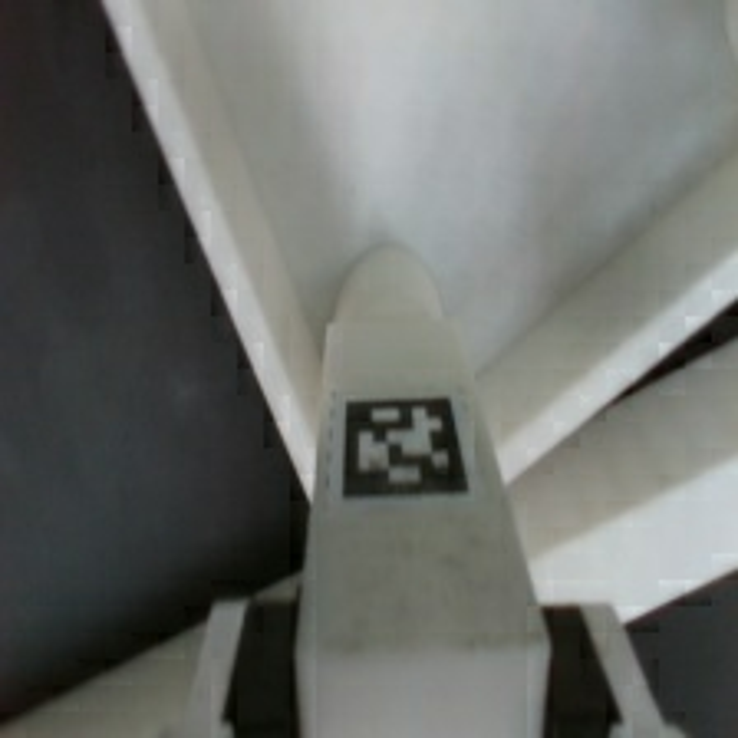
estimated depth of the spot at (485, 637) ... 63 mm
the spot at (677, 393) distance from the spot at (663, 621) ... 51 mm
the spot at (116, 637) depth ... 181 mm
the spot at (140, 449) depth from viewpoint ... 164 mm
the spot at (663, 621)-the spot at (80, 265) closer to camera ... The spot at (80, 265)
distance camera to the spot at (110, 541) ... 172 mm
